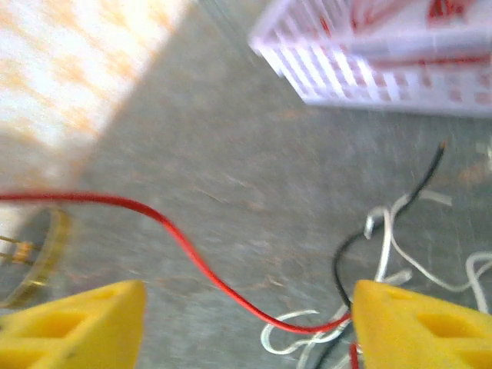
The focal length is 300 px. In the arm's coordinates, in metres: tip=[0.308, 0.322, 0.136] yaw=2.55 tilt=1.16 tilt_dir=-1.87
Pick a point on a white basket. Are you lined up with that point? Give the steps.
White basket: pixel (427, 69)
Spot straight below the gripper: (362, 341)
Offset right in the picture ≈ 0.084 m
Offset up in the picture ≈ 0.132 m
Picture right, in the arm's axes = (cos(yaw), sin(yaw)) = (cos(2.55), sin(2.55)) = (-0.830, 0.558)
Picture up, in the arm's axes = (-sin(yaw), cos(yaw)) = (-0.558, -0.830)
Move = offset right · picture right + offset up · picture up = 0.084 · (-0.830, 0.558) + 0.132 · (-0.558, -0.830) = (-0.143, -0.063) m
New position = tip + move = (0.308, 0.322) + (-0.143, -0.063) = (0.165, 0.259) m
Distance to move = √((-0.143)² + (-0.063)²) = 0.156 m
Lined up (within 0.02 m)? 0.156 ≥ 0.02, so no
